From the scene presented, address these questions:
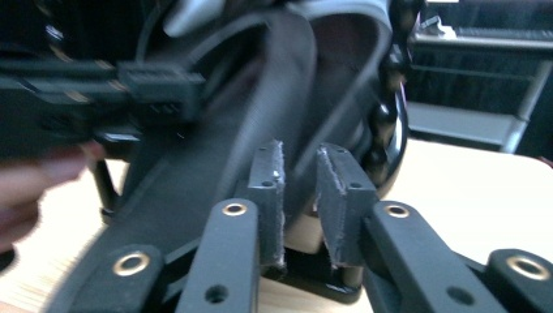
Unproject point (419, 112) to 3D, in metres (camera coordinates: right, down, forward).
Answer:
(0.831, -0.252, 1.638)

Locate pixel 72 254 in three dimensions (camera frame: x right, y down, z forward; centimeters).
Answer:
(-18.5, 9.0, 25.5)

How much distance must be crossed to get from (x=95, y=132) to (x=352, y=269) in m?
0.18

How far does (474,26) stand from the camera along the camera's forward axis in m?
1.34

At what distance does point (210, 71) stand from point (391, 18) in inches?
4.65

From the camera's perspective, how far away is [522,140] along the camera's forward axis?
148.1 centimetres

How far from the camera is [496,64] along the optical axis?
140.0cm

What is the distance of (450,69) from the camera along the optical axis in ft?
5.00

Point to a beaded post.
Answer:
[388,98]

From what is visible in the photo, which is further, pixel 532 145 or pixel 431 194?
pixel 532 145

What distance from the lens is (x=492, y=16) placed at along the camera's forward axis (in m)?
1.30

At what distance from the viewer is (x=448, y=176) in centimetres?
39.1

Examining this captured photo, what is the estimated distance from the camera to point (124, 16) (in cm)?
127.1

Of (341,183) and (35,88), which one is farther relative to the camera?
(35,88)

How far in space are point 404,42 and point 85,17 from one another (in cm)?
141.5

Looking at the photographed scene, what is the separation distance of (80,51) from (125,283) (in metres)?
1.46

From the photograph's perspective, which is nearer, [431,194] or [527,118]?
[431,194]

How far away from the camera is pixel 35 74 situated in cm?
13.9
